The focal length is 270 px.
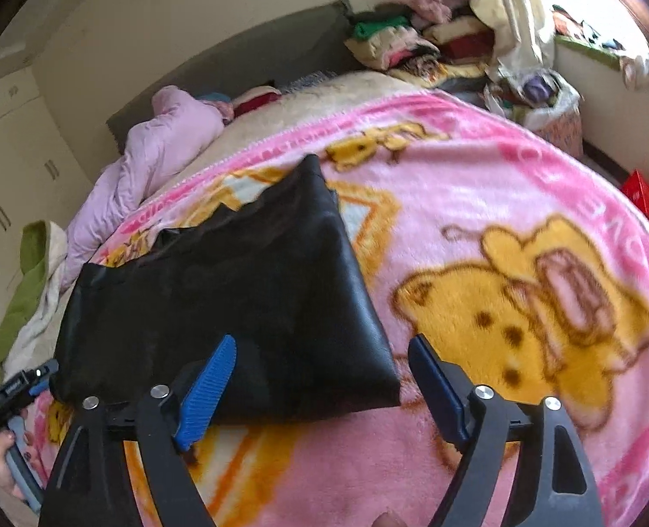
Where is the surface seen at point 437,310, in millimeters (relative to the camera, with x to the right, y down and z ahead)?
(78, 32, 172)

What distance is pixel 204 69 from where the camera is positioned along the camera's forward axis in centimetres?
140.1

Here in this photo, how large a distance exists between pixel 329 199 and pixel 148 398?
0.19 metres

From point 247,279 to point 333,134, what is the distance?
0.44 meters

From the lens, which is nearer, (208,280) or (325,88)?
(208,280)

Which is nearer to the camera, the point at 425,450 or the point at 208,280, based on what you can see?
the point at 425,450

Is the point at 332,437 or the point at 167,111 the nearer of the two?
the point at 332,437

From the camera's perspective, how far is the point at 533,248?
17.2 centimetres

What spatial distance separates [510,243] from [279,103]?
1372 millimetres

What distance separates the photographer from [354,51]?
134.7 centimetres

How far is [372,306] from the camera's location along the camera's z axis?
0.15 meters

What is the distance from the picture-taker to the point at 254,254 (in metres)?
0.21

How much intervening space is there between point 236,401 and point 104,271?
35.3cm

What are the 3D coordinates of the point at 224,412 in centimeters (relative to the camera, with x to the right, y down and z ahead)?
(-6.3, 9.4, 14.0)

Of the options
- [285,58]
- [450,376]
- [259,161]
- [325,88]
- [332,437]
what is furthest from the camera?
[285,58]

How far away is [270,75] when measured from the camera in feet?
4.85

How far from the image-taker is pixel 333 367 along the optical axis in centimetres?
13.2

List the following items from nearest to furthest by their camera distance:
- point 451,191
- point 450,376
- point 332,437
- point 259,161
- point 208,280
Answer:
point 450,376 < point 332,437 < point 208,280 < point 451,191 < point 259,161

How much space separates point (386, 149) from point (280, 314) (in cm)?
30.1

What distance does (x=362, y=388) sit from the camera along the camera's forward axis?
123mm

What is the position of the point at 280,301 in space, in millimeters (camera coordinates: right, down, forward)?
(-28, 25, 171)

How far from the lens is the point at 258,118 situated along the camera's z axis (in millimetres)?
1076

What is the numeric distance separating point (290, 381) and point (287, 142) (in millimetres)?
553
